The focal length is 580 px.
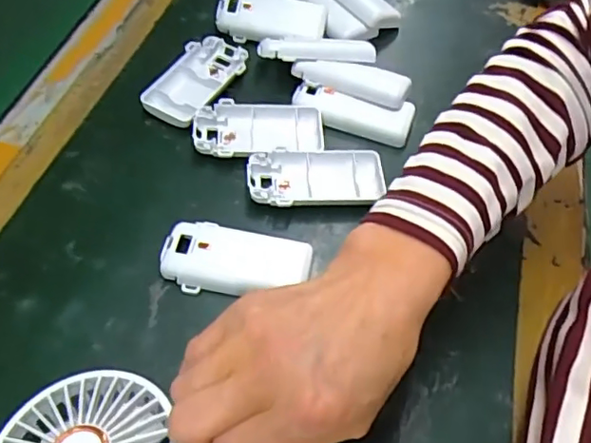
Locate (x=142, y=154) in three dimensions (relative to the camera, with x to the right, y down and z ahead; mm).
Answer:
(-114, -50, 432)

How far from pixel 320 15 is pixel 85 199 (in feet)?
0.881

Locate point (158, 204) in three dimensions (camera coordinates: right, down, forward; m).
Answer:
(-0.096, -0.012, 0.405)

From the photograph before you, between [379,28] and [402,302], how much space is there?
0.339 metres

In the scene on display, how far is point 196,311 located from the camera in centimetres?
35.7

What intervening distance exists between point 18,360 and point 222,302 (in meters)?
0.120

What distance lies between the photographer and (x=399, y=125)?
0.447 m

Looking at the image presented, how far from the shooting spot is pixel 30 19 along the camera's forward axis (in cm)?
143.6

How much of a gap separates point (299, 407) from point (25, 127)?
0.327 metres

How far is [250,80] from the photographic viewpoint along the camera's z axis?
47.7 centimetres

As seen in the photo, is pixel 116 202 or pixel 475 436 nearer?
pixel 475 436

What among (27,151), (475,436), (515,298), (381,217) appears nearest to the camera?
(381,217)

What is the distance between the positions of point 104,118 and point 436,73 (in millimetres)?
278

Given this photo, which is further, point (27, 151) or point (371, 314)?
point (27, 151)

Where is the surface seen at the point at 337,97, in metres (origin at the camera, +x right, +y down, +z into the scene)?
(0.033, -0.097, 0.453)

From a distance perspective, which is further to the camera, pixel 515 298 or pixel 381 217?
pixel 515 298

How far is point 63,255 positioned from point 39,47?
1320 mm

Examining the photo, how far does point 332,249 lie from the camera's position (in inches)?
15.26

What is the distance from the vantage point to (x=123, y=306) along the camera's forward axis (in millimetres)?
354

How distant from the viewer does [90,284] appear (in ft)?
1.177

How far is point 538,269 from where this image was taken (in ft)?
1.267

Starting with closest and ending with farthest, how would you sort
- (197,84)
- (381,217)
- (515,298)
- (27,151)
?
1. (381,217)
2. (515,298)
3. (27,151)
4. (197,84)

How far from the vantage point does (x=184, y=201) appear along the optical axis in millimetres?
407
